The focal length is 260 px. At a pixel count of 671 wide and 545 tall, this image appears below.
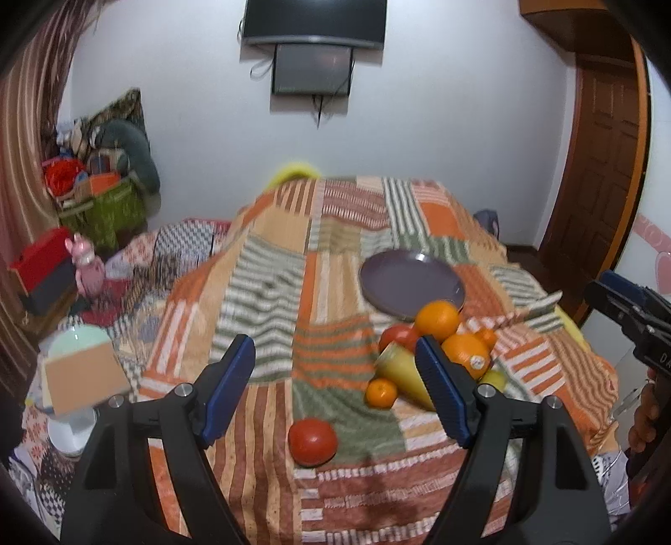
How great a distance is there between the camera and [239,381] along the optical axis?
9.1cm

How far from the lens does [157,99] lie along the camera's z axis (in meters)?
0.936

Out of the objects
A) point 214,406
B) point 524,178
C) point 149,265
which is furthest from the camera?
point 524,178

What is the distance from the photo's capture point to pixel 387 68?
1.054 metres

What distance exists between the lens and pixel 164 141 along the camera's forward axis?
1090 mm

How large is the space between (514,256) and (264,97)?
7.138 ft

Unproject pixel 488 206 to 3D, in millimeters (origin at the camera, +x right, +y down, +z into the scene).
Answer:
(1108, -469, 1609)

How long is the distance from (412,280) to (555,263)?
6.815 feet

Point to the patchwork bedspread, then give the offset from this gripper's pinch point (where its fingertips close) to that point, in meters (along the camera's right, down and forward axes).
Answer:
(269,302), offset (-0.102, 0.014, 0.247)

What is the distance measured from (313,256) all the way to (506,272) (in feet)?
1.424

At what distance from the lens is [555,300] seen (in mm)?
366

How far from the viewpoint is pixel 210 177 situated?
1.274 m

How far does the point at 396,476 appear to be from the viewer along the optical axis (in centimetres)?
16.9

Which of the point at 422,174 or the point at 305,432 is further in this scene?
the point at 422,174

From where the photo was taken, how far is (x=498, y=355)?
29.4 cm

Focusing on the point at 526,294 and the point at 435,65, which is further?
the point at 435,65

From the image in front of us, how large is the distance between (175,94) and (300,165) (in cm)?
86.6

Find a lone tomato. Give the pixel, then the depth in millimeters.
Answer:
(313, 436), 183 millimeters

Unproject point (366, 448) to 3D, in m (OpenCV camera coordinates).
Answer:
(0.027, 0.164, 0.195)
